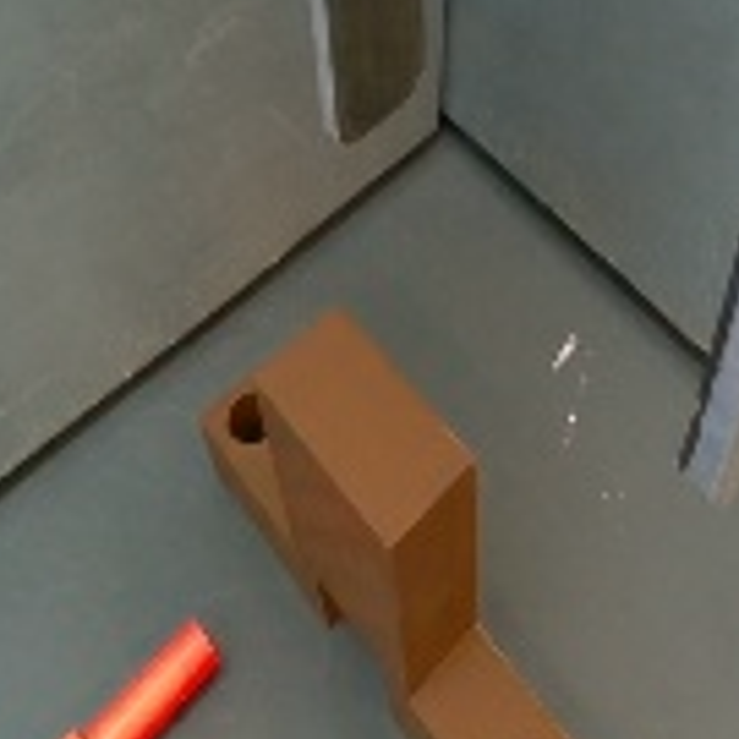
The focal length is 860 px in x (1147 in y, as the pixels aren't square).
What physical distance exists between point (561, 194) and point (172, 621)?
0.223 meters

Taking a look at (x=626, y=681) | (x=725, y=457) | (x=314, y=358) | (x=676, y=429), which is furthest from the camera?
(x=676, y=429)

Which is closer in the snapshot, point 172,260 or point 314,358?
point 314,358

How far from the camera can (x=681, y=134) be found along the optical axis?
36.5cm

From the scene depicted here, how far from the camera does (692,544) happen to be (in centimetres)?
31.7

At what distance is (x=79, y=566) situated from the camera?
1.116 ft

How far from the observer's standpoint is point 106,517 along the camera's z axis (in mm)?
350

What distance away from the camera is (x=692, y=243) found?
0.360m

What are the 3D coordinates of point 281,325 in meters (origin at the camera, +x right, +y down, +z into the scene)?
(-0.038, -0.014, 0.393)

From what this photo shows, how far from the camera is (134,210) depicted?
37.6 centimetres

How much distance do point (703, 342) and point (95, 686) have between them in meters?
0.261

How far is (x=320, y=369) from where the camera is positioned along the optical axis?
0.807 feet

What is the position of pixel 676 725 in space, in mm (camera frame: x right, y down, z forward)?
(106, 93, 283)

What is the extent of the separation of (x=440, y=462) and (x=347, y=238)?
0.667ft

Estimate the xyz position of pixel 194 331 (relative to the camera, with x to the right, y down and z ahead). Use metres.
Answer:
(-0.077, -0.012, 0.395)

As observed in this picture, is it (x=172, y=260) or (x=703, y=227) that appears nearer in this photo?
(x=703, y=227)

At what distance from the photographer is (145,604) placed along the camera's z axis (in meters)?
0.329

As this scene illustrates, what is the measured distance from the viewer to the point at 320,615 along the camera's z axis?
1.036 ft

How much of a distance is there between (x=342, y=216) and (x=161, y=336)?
0.097 metres

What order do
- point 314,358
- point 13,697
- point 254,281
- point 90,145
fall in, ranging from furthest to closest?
point 254,281 → point 90,145 → point 13,697 → point 314,358

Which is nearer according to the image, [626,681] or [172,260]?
[626,681]

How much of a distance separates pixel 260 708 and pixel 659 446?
0.572 ft
